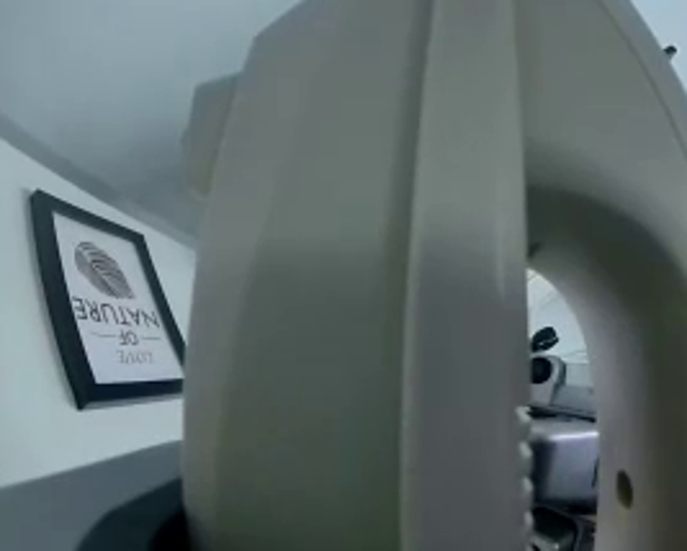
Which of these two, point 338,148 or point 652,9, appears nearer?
point 338,148

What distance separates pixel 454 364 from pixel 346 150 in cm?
4.0

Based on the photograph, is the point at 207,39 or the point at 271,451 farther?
the point at 207,39

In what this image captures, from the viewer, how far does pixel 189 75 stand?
0.579 metres

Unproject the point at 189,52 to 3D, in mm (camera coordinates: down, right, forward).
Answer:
(-311, -246, 546)

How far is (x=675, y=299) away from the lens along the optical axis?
0.154 feet

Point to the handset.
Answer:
(430, 431)

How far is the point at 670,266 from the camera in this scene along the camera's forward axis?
1.84 inches

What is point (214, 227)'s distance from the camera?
74mm

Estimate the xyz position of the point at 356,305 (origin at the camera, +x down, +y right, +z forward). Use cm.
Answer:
(0.4, 0.2, 6.0)

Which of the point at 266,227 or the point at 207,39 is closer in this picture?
the point at 266,227

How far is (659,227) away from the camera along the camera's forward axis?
4.7cm

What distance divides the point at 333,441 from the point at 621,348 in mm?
54

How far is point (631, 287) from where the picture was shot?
5.4 cm

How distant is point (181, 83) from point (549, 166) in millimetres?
660

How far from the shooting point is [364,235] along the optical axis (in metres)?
0.062

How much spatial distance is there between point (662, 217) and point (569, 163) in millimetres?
18

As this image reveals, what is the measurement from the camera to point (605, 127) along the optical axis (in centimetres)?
5.2
